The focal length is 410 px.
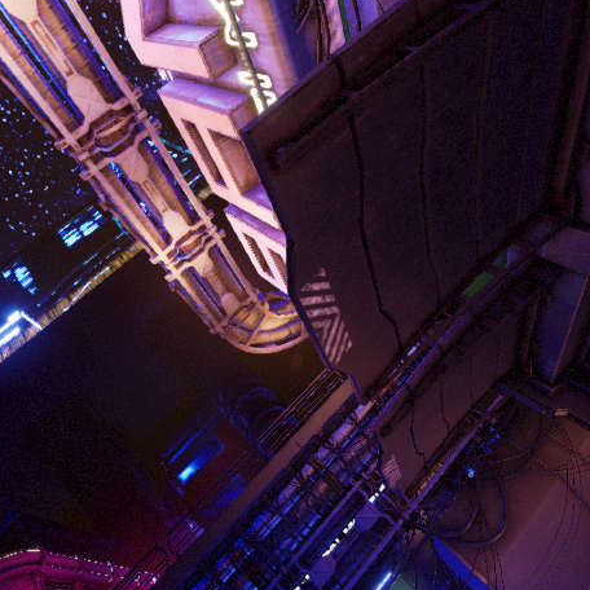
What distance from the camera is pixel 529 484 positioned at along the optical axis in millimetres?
19762

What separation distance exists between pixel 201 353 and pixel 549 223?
69.1 meters

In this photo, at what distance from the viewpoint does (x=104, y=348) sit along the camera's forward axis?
67.4m

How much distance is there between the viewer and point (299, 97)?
2.60m

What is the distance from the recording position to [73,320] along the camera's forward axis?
69.6m

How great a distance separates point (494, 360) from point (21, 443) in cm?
7680

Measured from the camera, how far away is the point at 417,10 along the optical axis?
3.01m

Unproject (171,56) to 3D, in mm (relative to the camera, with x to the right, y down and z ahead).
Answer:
(-2538, -4895, 8243)

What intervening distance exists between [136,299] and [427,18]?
236 feet

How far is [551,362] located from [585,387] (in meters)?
0.93

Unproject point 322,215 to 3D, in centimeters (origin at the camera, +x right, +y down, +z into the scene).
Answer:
(21, -63, 326)

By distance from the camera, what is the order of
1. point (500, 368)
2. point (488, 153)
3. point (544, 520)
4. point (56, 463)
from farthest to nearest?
point (56, 463) > point (544, 520) > point (500, 368) > point (488, 153)

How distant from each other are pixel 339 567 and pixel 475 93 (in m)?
18.7

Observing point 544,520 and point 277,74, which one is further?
point 544,520

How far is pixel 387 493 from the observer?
60.7 ft

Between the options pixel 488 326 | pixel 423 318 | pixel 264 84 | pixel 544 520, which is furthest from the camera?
pixel 544 520

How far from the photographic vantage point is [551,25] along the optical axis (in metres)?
4.14

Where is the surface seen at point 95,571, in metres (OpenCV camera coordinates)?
(-19.76, 27.16, 40.86)

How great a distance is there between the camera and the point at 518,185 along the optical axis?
550cm

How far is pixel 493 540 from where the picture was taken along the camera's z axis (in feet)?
55.1

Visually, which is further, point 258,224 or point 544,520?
point 544,520

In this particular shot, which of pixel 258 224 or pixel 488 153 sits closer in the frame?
pixel 488 153

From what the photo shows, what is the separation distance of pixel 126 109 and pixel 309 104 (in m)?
12.3
